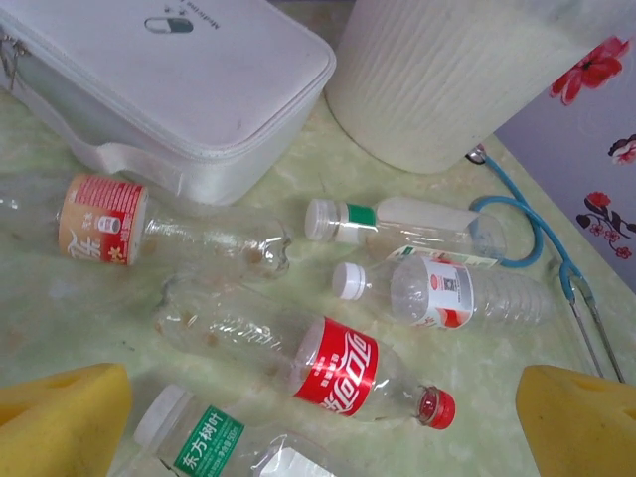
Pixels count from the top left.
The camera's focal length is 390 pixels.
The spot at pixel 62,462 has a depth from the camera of 7 cm.
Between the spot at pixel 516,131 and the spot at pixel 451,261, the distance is 43 cm.
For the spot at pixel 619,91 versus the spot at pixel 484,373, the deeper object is the spot at pixel 619,91.
